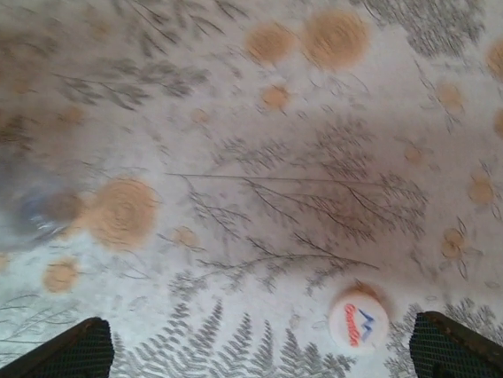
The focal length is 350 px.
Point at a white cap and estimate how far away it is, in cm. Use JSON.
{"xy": [359, 322], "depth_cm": 17.7}
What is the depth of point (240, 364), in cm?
19.5
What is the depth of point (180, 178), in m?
0.215
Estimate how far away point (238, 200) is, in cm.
20.9
